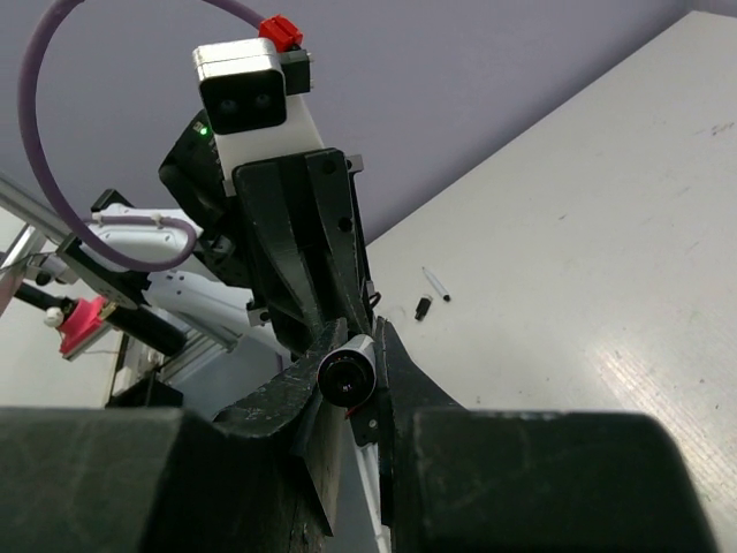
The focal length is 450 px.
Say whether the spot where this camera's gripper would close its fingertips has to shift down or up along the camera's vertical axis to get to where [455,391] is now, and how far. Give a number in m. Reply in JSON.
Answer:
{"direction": "down", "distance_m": 0.127}

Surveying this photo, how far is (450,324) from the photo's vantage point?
62.9 centimetres

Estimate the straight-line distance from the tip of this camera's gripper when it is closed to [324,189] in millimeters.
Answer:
111

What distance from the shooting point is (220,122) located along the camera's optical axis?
0.236m

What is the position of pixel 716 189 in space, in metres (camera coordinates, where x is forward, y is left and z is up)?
(0.525, -0.399, 0.100)

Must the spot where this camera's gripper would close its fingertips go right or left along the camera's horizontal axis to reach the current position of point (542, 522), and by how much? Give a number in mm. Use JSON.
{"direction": "right", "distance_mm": 16}

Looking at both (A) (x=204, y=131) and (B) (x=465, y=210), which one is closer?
(A) (x=204, y=131)

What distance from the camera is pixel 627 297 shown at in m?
0.510

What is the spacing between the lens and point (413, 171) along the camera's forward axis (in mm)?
804

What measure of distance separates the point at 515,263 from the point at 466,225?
0.128 m

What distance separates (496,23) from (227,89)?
0.613 m

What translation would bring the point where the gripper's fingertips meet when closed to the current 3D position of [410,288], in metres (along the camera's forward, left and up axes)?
(0.564, -0.058, -0.004)

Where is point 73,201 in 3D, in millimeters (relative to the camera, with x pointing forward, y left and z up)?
(668, 455, 110)

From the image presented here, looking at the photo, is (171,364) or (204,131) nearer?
(204,131)

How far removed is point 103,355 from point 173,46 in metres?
2.785

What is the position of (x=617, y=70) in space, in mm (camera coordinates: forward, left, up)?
(743, -400, 338)

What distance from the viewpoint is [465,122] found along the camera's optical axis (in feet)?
2.542

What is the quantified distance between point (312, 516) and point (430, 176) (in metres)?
0.782

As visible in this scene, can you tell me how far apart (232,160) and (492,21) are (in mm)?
602

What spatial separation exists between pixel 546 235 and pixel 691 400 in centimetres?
27.6

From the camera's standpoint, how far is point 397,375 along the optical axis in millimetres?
98

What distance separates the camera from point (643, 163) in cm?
60.5

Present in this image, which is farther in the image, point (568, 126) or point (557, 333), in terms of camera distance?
point (568, 126)

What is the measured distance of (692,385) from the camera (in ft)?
1.389

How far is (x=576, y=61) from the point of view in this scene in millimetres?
760

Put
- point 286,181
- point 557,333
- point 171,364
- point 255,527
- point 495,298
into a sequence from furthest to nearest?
point 171,364 > point 495,298 > point 557,333 > point 286,181 > point 255,527

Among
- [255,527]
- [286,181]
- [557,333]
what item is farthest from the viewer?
[557,333]
